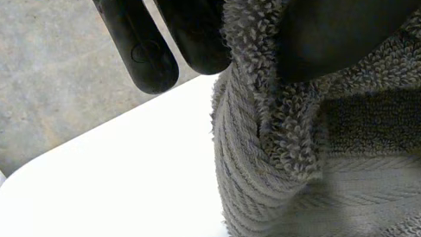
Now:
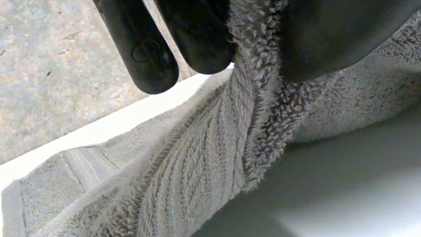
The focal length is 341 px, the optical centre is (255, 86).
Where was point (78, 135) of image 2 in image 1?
[200, 81]
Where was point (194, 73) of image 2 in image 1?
hidden
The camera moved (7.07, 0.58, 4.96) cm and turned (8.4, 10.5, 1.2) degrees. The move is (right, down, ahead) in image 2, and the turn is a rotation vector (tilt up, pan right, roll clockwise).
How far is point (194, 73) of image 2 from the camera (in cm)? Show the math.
Same point in image 1: hidden, so can't triangulate
Depth by eye ≈ 65.5 cm
